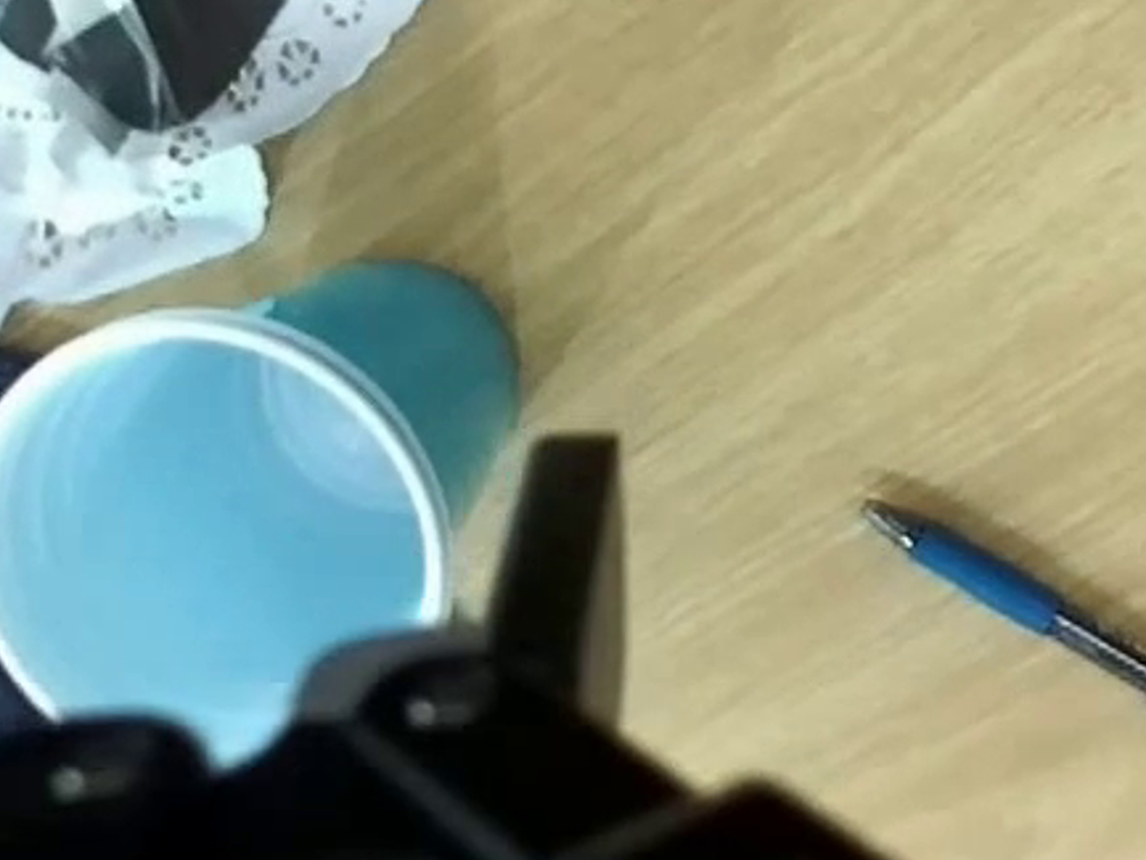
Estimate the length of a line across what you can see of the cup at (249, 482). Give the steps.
Real size ≈ 13.7 cm
Edge pixels: (4, 662), (489, 307)
Size in the image = √((489 - 4)² + (662 - 307)²) = 601 px
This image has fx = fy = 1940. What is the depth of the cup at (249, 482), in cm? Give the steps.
Distance = focal length · real size / size in the image = 1940 · 13.7 / 601 = 44.2 cm
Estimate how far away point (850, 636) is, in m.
0.49
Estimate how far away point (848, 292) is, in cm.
47.3
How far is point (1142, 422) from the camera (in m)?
0.47
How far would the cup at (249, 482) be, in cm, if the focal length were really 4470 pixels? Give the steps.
Distance = focal length · real size / size in the image = 4470 · 13.7 / 601 = 101.9 cm
